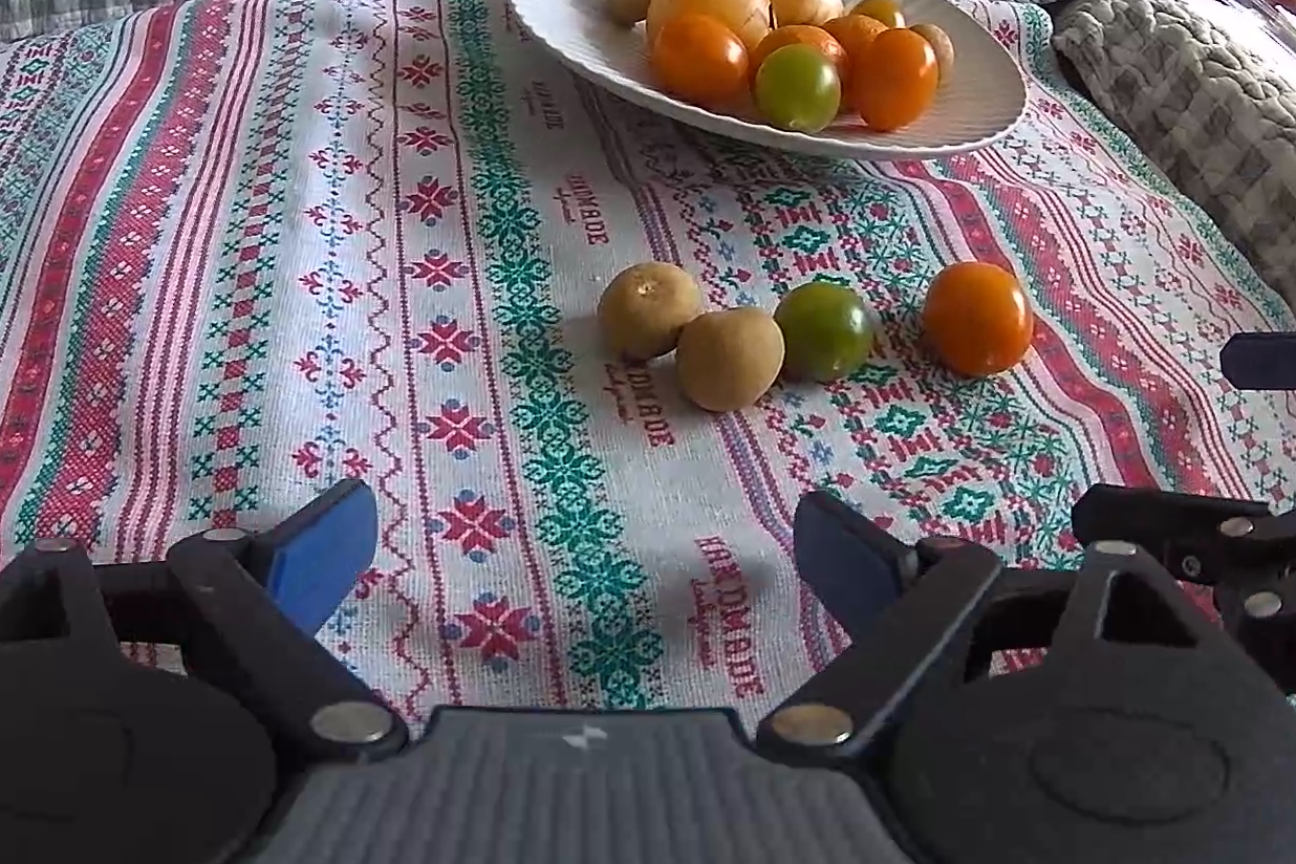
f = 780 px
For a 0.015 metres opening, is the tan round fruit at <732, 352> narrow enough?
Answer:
nope
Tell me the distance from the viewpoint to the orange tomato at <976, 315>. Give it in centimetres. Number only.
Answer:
20.0
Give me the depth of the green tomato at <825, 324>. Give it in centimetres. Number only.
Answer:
19.7
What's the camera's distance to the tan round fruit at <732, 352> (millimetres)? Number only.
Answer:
187
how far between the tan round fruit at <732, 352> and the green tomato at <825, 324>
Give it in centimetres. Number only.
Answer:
2.9
